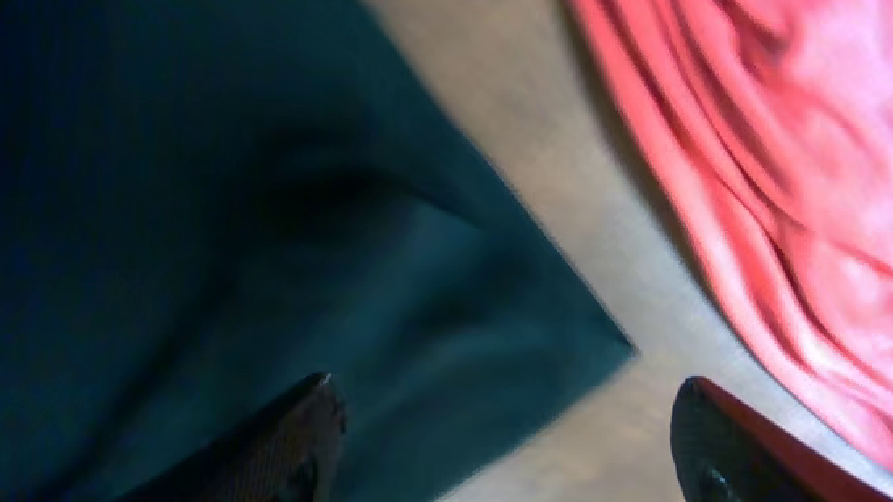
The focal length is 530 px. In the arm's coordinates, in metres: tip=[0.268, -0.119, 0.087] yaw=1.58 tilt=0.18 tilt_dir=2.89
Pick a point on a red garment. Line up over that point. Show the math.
Red garment: pixel (809, 42)
Where the gripper would land: (493, 236)
Offset right in the picture ≈ 0.091 m
Offset up in the picture ≈ 0.067 m
Picture right, in the arm's axes = (cos(yaw), sin(yaw)) = (cos(1.58), sin(1.58)) = (-0.009, 1.000)
Picture up, in the arm's axes = (-sin(yaw), cos(yaw)) = (-1.000, -0.009)
Move = offset right × picture right + offset up × picture up = 0.091 × (-0.009, 1.000) + 0.067 × (-1.000, -0.009) = (-0.068, 0.090) m
New position = tip + move = (0.268, -0.119) + (-0.068, 0.090) = (0.200, -0.029) m
Distance to move = √((-0.068)² + 0.090²) = 0.113 m
Lined up to begin with (within 0.02 m)? 0.113 ≥ 0.02, so no
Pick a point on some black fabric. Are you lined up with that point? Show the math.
Black fabric: pixel (264, 230)
Where the gripper would land: (493, 236)
Offset right in the picture ≈ -0.084 m
Offset up in the picture ≈ 0.003 m
Picture right, in the arm's axes = (cos(yaw), sin(yaw)) = (cos(1.58), sin(1.58)) = (-0.009, 1.000)
Picture up, in the arm's axes = (-sin(yaw), cos(yaw)) = (-1.000, -0.009)
Move = offset right × picture right + offset up × picture up = -0.084 × (-0.009, 1.000) + 0.003 × (-1.000, -0.009) = (-0.002, -0.084) m
New position = tip + move = (0.268, -0.119) + (-0.002, -0.084) = (0.266, -0.203) m
Distance to move = √((-0.002)² + (-0.084)²) = 0.084 m
Lined up (within 0.02 m)? 0.084 ≥ 0.02, so no
